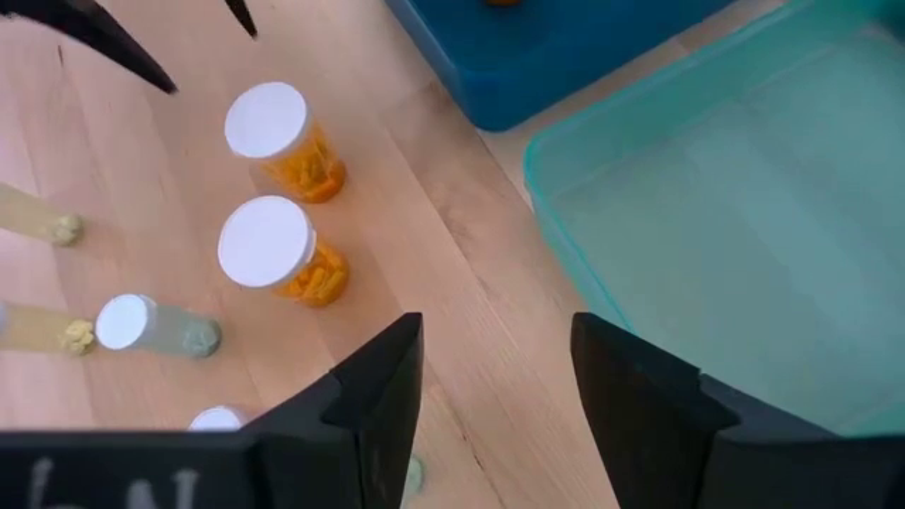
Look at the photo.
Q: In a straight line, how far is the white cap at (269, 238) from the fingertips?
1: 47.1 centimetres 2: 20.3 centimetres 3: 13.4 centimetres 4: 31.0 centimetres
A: 3
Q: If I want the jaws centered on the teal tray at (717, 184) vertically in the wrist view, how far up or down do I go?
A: Up by 0.4 centimetres
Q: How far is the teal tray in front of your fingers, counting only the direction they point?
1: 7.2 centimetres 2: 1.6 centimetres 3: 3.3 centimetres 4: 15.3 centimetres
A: 4
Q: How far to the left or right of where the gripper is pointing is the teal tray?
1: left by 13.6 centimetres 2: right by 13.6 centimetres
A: 2
